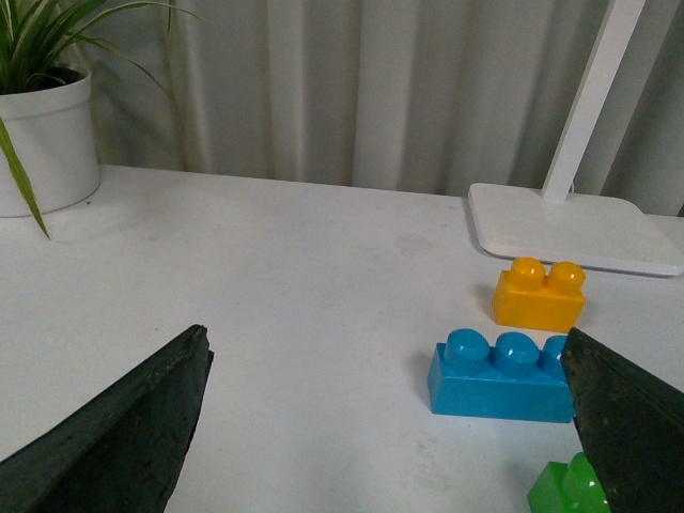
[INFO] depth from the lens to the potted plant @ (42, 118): 43.0 cm
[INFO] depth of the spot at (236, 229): 49.1 cm
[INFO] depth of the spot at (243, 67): 59.8 cm
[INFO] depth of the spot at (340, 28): 56.0 cm
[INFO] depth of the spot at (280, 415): 28.9 cm
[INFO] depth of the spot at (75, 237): 45.8 cm
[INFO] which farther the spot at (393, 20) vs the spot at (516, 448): The spot at (393, 20)
